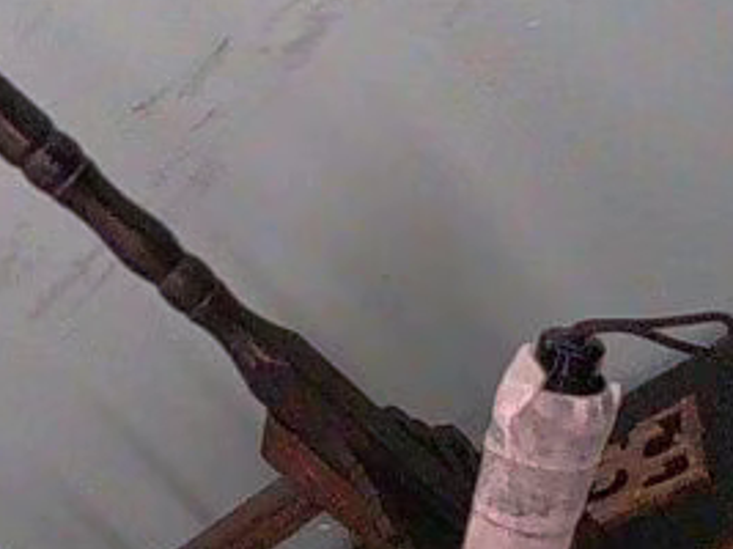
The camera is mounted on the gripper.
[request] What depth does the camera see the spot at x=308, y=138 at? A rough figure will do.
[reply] 0.35 m
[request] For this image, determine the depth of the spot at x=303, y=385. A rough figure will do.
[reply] 0.25 m
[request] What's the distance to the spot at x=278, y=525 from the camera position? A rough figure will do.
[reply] 0.28 m
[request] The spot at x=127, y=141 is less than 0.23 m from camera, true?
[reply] No
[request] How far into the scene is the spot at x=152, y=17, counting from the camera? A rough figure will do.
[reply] 0.33 m
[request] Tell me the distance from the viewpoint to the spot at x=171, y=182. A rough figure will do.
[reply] 0.36 m
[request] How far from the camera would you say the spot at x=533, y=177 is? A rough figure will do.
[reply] 0.35 m
